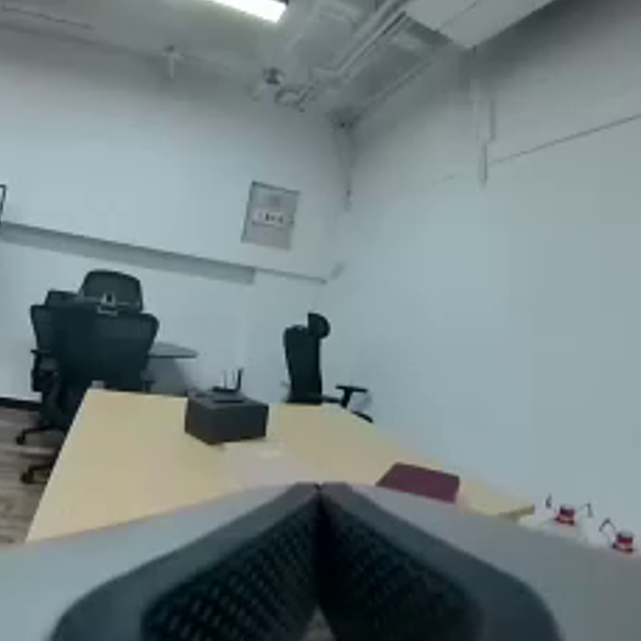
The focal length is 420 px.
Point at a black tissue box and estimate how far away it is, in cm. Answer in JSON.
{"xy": [216, 418], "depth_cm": 103.4}
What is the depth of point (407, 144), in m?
3.10
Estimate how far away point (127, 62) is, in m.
3.11
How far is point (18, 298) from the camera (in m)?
2.83
